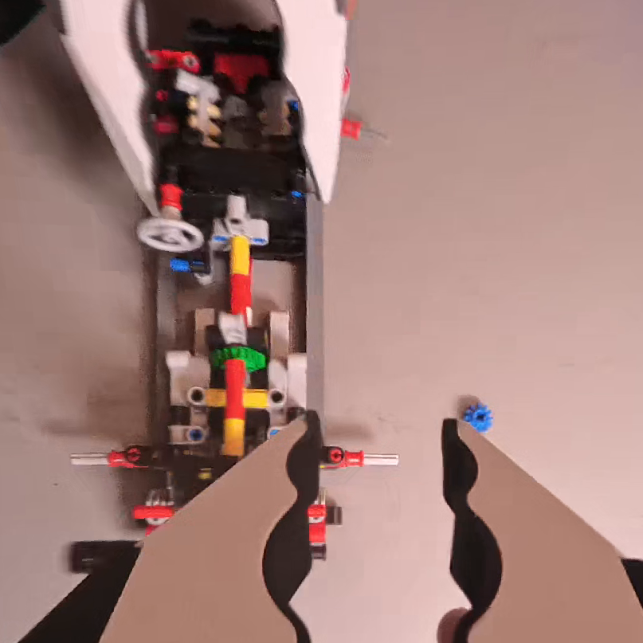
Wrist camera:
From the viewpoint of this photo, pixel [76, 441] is 0.288 m away.
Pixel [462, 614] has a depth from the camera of 0.253 m.
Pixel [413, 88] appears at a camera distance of 0.349 m.
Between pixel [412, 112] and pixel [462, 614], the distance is 0.241 m.
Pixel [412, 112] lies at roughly 0.345 m from the camera.
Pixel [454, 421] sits 0.138 m from the camera.
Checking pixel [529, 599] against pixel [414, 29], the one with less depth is pixel [529, 599].
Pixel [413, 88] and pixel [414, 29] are 0.030 m apart.
